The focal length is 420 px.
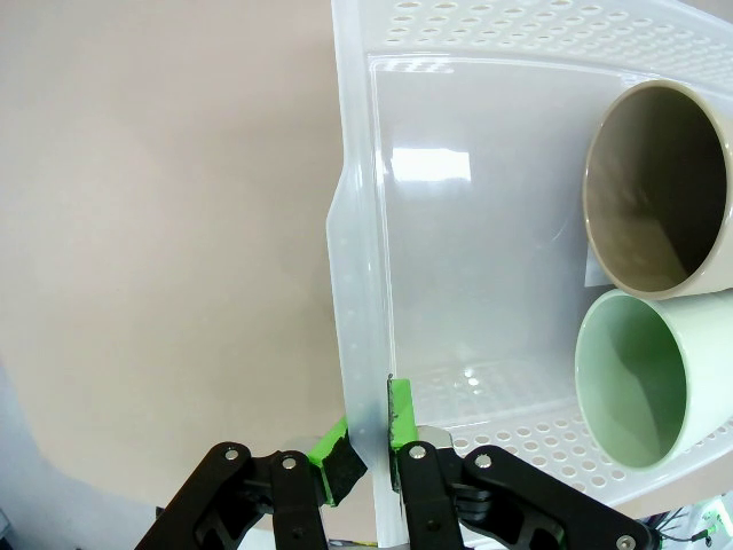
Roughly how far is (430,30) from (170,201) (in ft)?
0.589

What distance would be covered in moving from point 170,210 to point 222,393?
0.131m

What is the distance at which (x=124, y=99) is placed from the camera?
0.712 ft

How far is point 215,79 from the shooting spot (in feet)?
0.688

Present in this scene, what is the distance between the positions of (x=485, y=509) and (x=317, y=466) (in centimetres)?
4.5

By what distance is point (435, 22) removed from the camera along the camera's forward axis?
142 mm

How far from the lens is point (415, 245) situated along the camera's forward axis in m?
0.226

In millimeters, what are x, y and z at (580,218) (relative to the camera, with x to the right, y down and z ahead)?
(120, -35, 211)

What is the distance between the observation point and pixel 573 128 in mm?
194

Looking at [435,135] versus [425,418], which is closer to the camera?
[435,135]

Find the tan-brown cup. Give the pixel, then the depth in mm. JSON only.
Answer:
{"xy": [659, 189], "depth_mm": 178}

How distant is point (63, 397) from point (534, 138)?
42.7cm

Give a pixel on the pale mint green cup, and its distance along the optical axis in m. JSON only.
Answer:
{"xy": [641, 378], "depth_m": 0.173}

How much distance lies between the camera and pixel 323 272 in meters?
0.239

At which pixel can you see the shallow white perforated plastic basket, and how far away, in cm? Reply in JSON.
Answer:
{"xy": [355, 229], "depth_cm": 11.0}

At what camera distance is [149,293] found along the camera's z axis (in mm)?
257

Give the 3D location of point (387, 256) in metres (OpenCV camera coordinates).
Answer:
(0.012, -0.014, 0.228)

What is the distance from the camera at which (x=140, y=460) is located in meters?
0.312

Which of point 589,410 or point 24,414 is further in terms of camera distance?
point 24,414

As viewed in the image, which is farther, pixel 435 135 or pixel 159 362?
pixel 159 362
